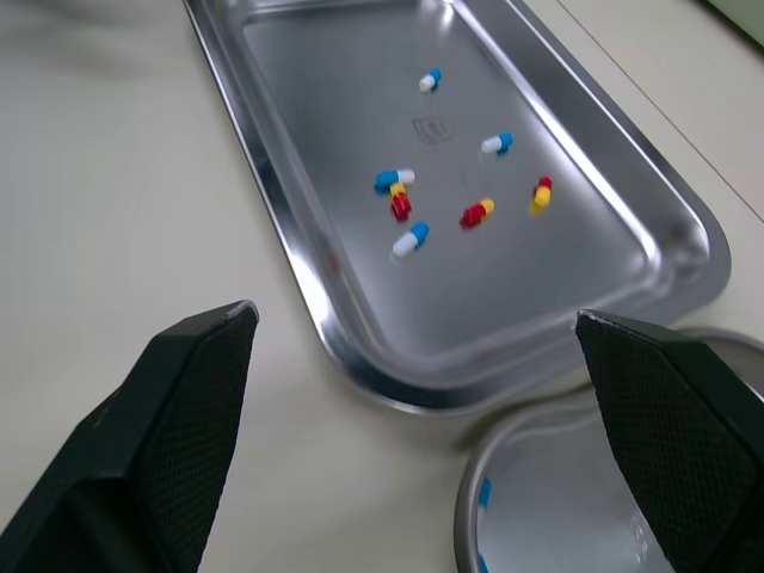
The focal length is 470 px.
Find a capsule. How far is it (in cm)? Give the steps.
Position in the image: (414, 235)
Edges: (395, 256), (426, 225)
Size in pixels = sqrt((426 - 395)**2 + (256 - 225)**2) = 44 px
Physical size ~ 2.2 cm
Distance = focal length * physical size / size in pixels = 470 * 2.2 / 44 = 23.5 cm
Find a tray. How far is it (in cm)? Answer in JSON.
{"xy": [455, 327], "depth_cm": 21.1}
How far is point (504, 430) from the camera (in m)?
0.180
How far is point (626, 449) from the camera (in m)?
0.083
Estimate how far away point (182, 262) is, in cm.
20.7
